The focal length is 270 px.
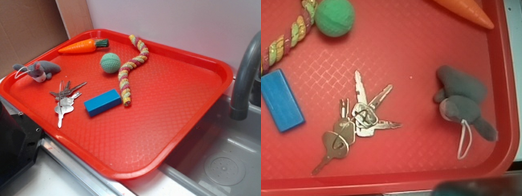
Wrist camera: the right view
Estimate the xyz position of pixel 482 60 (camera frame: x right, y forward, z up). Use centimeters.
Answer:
(11.2, 36.0, 4.6)

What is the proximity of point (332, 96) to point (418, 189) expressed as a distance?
14.5 centimetres

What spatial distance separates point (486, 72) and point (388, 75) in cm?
12.4

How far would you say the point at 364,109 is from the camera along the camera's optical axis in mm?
314

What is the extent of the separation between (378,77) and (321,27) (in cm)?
8.9

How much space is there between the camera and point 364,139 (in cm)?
31.1

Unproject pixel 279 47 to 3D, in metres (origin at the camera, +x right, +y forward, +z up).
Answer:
(-0.127, 0.296, 0.061)

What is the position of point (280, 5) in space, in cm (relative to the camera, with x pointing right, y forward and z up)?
(-13.3, 31.6, 11.5)

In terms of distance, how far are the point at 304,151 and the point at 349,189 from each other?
68mm

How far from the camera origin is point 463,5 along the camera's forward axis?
34.6 cm

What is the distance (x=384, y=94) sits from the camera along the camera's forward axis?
32.4 centimetres

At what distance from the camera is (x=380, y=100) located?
32.1 cm

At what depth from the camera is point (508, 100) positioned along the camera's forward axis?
0.34 m

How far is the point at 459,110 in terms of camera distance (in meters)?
0.31

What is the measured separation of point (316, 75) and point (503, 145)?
0.777 feet

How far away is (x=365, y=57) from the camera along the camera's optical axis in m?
0.33

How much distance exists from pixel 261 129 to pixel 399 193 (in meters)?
0.18

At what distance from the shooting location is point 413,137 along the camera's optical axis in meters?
0.32
